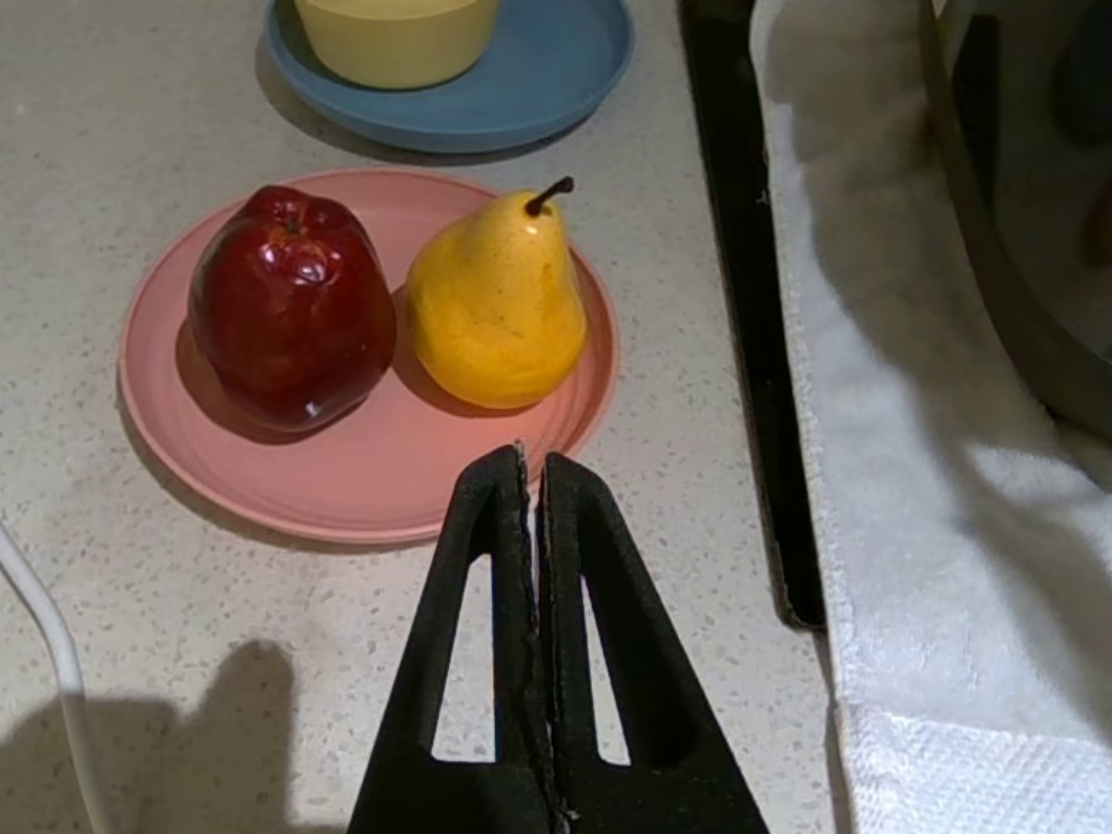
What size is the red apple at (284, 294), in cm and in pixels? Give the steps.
Real span ≈ 7.3 cm
Opposite edges: (235, 214), (353, 405)
Apparent span = √((353 − 235)² + (405 − 214)²) = 225 px
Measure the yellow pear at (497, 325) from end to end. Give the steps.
Real span ≈ 7.2 cm
Opposite edges: (486, 205), (506, 407)
Apparent span = √((506 − 486)² + (407 − 205)²) = 203 px
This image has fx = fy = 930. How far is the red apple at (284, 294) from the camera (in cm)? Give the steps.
Depth = focal length × real span ÷ apparent span = 930 × 7.3 ÷ 225 = 30.2 cm
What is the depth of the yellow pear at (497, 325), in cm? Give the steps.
Depth = focal length × real span ÷ apparent span = 930 × 7.2 ÷ 203 = 33.0 cm
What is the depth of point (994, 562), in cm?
32.3
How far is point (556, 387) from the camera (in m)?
0.349
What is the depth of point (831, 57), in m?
0.456
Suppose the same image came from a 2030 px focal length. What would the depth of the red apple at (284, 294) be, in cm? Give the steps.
Depth = focal length × real span ÷ apparent span = 2030 × 7.3 ÷ 225 = 65.9 cm
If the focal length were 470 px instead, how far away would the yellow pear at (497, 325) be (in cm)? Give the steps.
Depth = focal length × real span ÷ apparent span = 470 × 7.2 ÷ 203 = 16.7 cm
